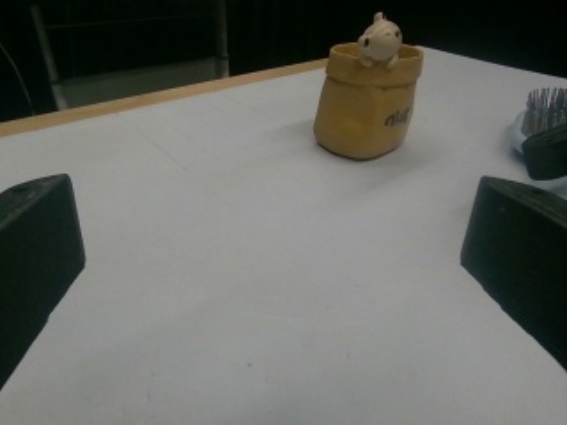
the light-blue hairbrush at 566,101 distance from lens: 32.9 cm
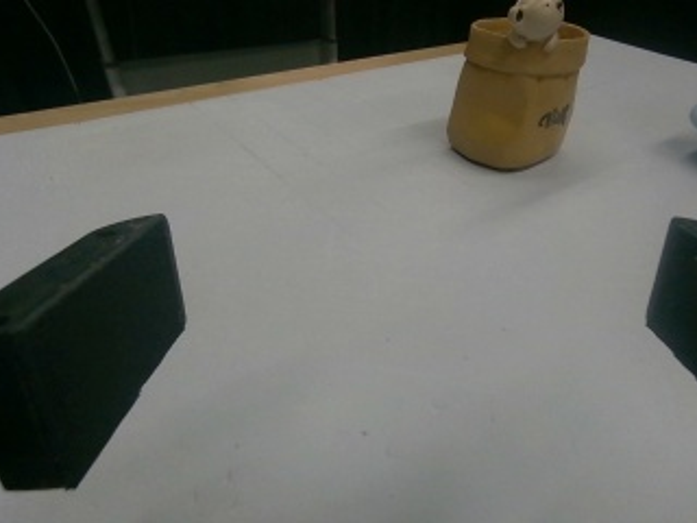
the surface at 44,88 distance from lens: 140.8 cm
